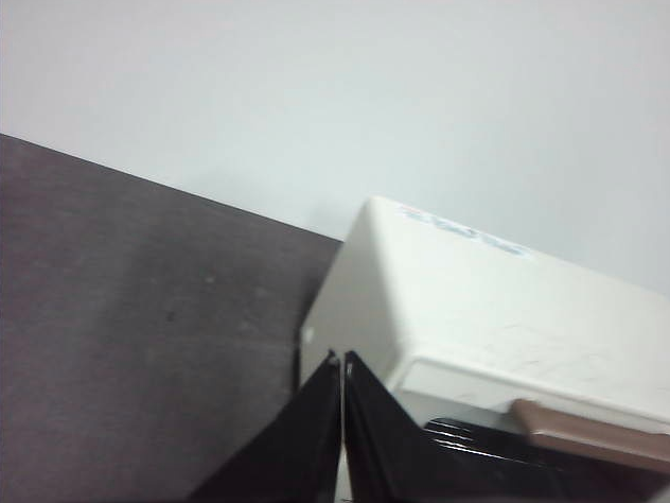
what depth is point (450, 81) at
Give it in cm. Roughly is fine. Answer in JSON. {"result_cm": 65}
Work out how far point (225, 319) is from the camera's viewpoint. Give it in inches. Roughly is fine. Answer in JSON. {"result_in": 21}
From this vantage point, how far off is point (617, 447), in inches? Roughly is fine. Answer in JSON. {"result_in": 11}
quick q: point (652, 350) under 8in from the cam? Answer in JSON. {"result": false}
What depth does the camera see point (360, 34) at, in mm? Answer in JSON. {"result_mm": 614}
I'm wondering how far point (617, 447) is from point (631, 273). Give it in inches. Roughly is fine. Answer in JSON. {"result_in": 26}
